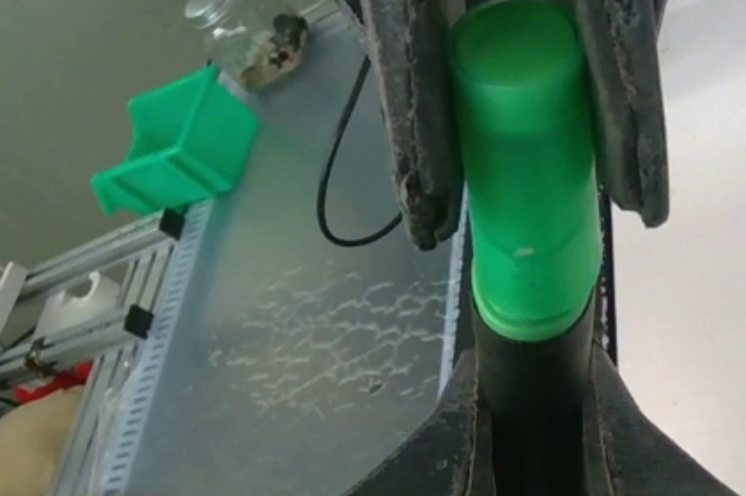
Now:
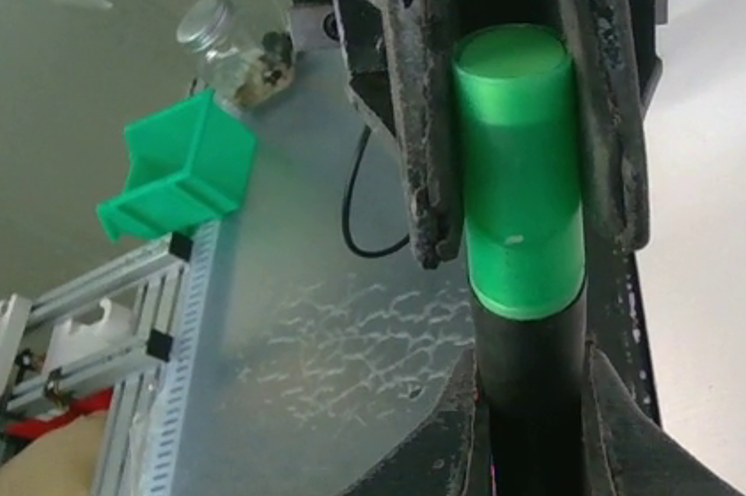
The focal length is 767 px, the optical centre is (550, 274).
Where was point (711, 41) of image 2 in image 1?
[720, 37]
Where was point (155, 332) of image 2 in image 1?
[135, 308]
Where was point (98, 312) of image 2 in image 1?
[87, 285]
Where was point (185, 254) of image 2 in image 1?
[175, 231]
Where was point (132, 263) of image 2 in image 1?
[123, 237]
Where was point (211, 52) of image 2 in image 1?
[218, 29]
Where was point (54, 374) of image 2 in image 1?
[37, 344]
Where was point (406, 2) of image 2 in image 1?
moved
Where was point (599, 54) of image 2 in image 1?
moved
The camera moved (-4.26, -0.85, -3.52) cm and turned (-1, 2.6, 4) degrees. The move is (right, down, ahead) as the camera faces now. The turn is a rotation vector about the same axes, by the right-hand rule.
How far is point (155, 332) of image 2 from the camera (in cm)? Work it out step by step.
In image 1: (135, 308)
Lens distortion: small
Corrected for the turn = (135, 308) rotated by (1, -2.6, -4) degrees = (92, 326)
Parallax in x = 92 - 155 = -63 px
Pixels from centre = 92 - 550 = -458 px
Depth = (focal length * move right - pixels from centre * move ahead) / parallax = (767 * (-4.26) - (-458) * (-3.52)) / (-63) = (-3267.42 - 1612.16) / (-63) = -4879.58 / (-63) = 77.5 cm
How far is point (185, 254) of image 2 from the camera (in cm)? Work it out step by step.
In image 1: (175, 231)
Lens distortion: small
Corrected for the turn = (175, 231) rotated by (1, -2.6, -4) degrees = (128, 245)
Parallax in x = 128 - 185 = -57 px
Pixels from centre = 128 - 550 = -422 px
Depth = (focal length * move right - pixels from centre * move ahead) / parallax = (767 * (-4.26) - (-422) * (-3.52)) / (-57) = (-3267.42 - 1485.44) / (-57) = -4752.86 / (-57) = 83.4 cm
